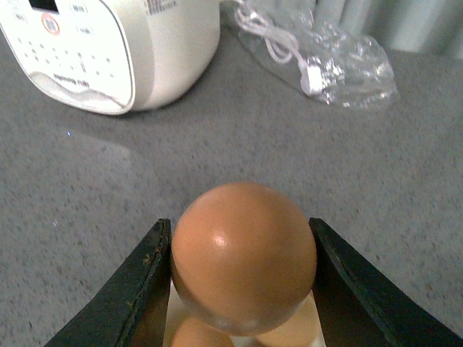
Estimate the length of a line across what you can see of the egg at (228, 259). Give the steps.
Real size ≈ 3.9 cm
Edge pixels: (171, 259), (315, 259)
Size in pixels = 315 - 171 = 144 px
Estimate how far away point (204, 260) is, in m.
0.081
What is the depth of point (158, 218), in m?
0.278
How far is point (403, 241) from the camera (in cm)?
25.9
